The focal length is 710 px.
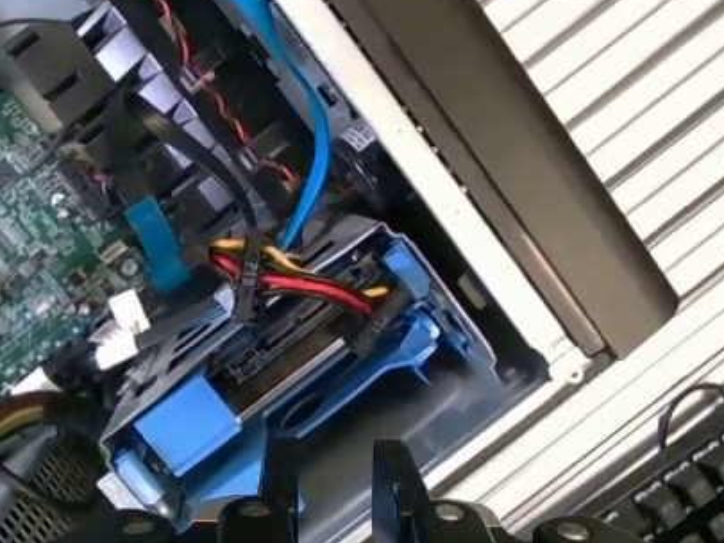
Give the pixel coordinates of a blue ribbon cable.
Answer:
(251, 9)

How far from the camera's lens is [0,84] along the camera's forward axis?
0.318 metres

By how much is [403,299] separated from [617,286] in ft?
0.212

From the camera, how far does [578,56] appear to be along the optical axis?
39.2 cm

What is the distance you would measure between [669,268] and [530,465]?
13.7 centimetres

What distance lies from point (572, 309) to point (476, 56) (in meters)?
0.080

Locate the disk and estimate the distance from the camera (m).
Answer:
(251,377), 0.221 m

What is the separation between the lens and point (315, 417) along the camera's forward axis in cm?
25.2

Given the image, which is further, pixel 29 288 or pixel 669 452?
pixel 669 452

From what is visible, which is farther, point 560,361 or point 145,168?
point 145,168

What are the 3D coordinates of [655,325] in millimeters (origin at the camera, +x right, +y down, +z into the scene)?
(88, 16, 222)

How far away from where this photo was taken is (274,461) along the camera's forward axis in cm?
13.7

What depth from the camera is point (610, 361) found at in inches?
8.80

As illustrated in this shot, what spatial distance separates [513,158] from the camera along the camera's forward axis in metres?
0.207

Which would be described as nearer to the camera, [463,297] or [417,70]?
[417,70]

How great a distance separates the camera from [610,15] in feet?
1.290

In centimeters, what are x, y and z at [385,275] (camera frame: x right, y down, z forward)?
(0.7, 0.1, 22.1)

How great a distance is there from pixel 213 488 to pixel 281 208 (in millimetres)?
105

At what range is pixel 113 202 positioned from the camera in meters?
0.329
